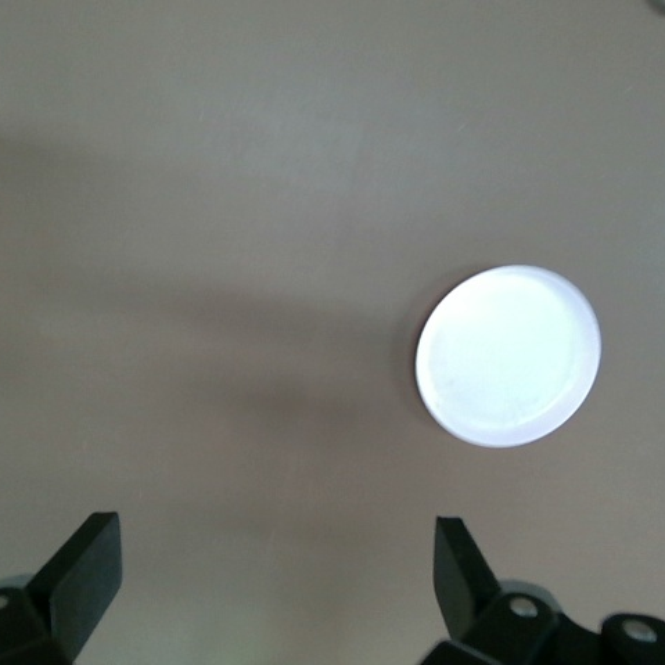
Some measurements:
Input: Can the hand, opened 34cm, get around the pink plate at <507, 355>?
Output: Yep.
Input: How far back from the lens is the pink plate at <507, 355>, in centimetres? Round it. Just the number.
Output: 55
